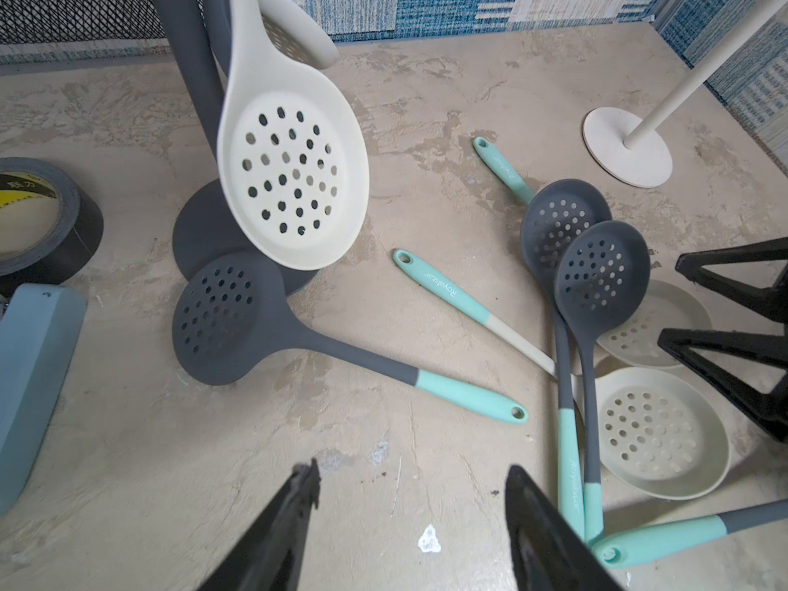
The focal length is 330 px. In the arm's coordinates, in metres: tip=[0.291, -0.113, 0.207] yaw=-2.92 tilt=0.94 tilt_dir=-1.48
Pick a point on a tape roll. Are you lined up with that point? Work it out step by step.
Tape roll: pixel (43, 188)
Going straight down, the gripper lands at: (368, 471)
Offset right in the picture ≈ -0.288 m
Offset up in the picture ≈ 0.203 m
Picture right, in the arm's axes = (cos(yaw), sin(yaw)) = (cos(-2.92), sin(-2.92)) = (-0.976, -0.220)
Picture up, in the arm's axes = (-sin(yaw), cos(yaw)) = (0.220, -0.976)
Move = offset right * picture right + offset up * picture up = -0.288 * (-0.976, -0.220) + 0.203 * (0.220, -0.976) = (0.326, -0.135) m
New position = tip + move = (0.291, -0.113) + (0.326, -0.135) = (0.617, -0.248) m
Length of the move = sqrt(0.326^2 + (-0.135)^2) = 0.353 m
Lined up (within 0.02 m)? 0.353 >= 0.02, so no
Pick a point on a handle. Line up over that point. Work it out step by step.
Handle: pixel (491, 156)
Going straight down, the gripper lands at: (368, 471)
Offset right in the picture ≈ 0.131 m
Offset up in the picture ≈ 0.321 m
Picture right, in the arm's axes = (cos(yaw), sin(yaw)) = (cos(-2.92), sin(-2.92)) = (-0.976, -0.220)
Picture up, in the arm's axes = (-sin(yaw), cos(yaw)) = (0.220, -0.976)
Move = offset right * picture right + offset up * picture up = 0.131 * (-0.976, -0.220) + 0.321 * (0.220, -0.976) = (-0.057, -0.342) m
New position = tip + move = (0.291, -0.113) + (-0.057, -0.342) = (0.234, -0.455) m
Length of the move = sqrt((-0.057)^2 + (-0.342)^2) = 0.347 m
Lined up before moving (within 0.02 m)? 0.347 >= 0.02, so no
